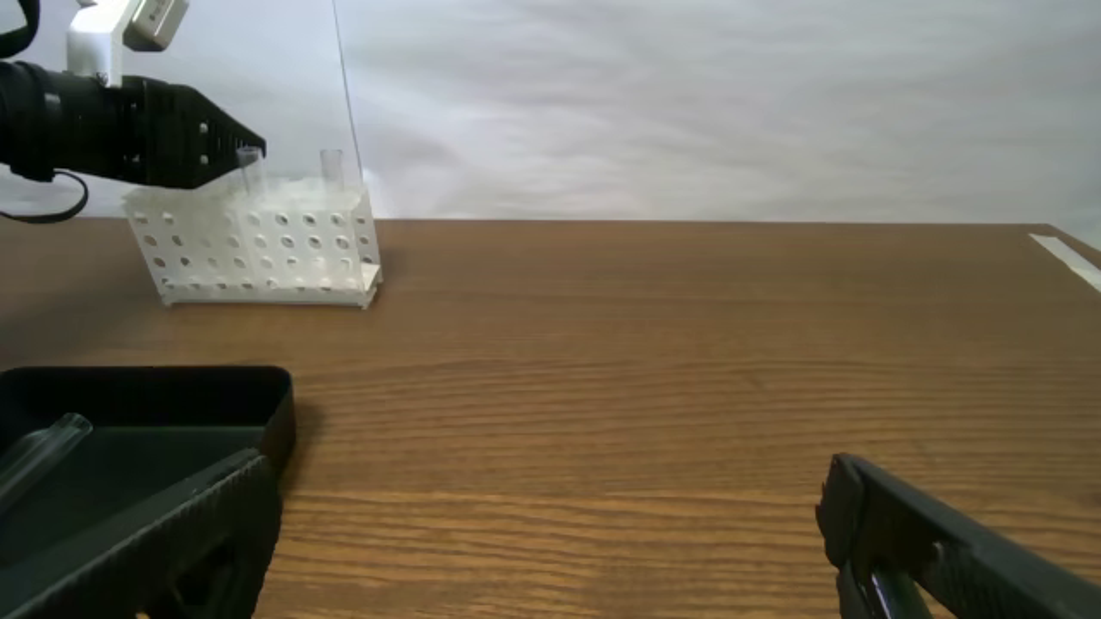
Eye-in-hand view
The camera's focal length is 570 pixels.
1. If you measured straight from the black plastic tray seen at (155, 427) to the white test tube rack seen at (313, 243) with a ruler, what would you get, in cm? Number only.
17.5
